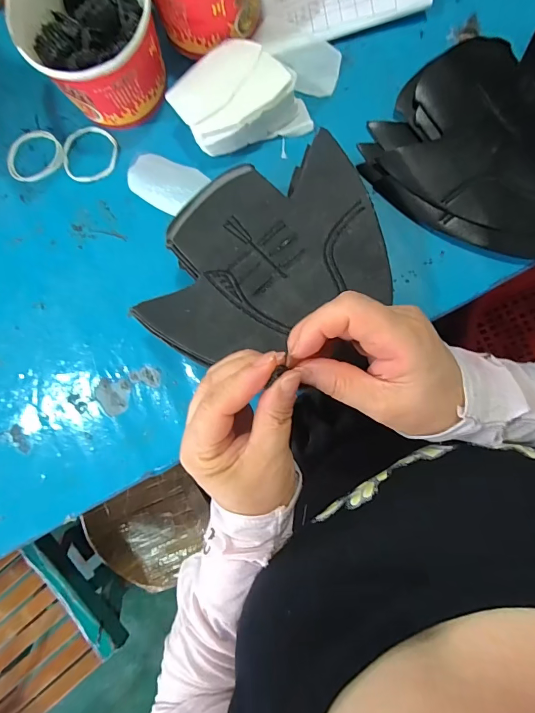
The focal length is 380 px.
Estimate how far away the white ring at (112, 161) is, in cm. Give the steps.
Edges: (90, 126), (90, 183)
Actual span ≈ 5.7 cm
Apparent span = 183 − 126 = 57 px
Depth = focal length × actual span ÷ apparent span = 380 × 5.7 ÷ 57 = 38.0 cm
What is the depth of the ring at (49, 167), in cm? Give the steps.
Edges: (7, 155), (63, 155)
Actual span ≈ 5.8 cm
Apparent span = 63 − 7 = 56 px
Depth = focal length × actual span ÷ apparent span = 380 × 5.8 ÷ 56 = 39.4 cm
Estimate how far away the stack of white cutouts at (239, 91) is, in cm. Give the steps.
Edges: (230, 39), (298, 136)
Actual span ≈ 11.1 cm
Apparent span = √((298 − 230)² + (136 − 39)²) = 118 px
Depth = focal length × actual span ÷ apparent span = 380 × 11.1 ÷ 118 = 35.7 cm
